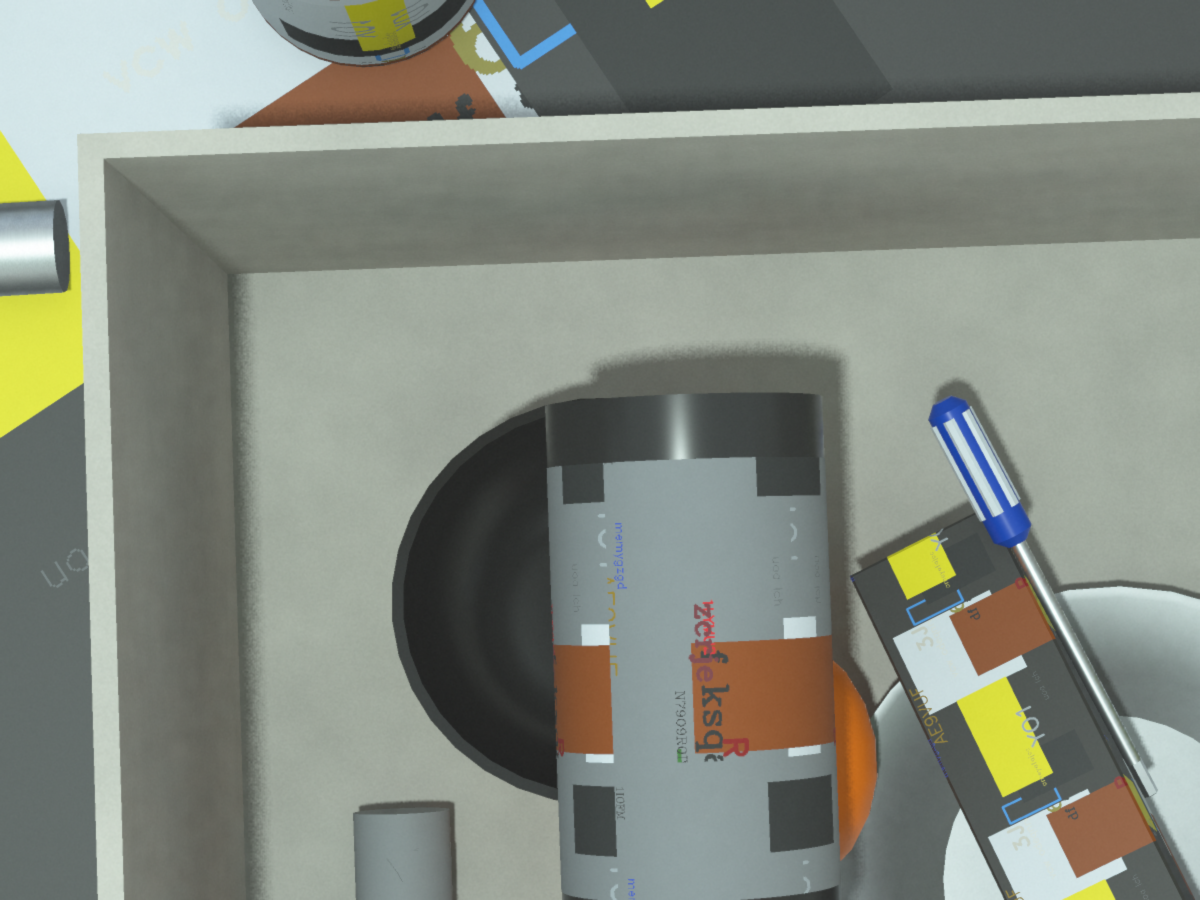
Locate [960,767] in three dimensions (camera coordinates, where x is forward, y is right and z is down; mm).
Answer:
(790, 96, 84)

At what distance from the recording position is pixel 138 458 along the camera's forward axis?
68.3 centimetres

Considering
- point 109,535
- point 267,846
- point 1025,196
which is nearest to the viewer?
point 109,535

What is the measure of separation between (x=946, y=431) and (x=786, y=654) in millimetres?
123

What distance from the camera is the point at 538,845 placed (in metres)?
0.86

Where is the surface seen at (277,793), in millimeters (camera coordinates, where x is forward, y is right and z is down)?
(857, -93, 99)

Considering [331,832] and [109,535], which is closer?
[109,535]

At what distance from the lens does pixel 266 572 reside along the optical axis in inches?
33.88

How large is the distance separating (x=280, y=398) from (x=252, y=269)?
0.126ft

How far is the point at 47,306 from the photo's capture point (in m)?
0.87

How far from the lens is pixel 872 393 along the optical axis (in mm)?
864

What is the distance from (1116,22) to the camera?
0.87 metres

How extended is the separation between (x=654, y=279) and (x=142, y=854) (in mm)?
270

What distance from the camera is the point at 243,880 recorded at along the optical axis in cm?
85.1

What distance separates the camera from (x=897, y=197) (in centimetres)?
75.7

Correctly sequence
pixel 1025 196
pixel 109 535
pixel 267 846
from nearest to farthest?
pixel 109 535 < pixel 1025 196 < pixel 267 846

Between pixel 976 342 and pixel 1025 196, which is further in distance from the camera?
pixel 976 342

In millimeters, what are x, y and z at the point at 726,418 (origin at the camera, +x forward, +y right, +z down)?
(684, 29, -7)

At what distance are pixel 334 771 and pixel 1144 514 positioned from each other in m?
0.25

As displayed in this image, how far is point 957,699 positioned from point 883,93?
7.42 inches

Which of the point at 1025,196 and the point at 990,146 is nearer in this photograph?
the point at 990,146

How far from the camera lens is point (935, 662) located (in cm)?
79.8

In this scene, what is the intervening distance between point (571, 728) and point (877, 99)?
0.26 meters
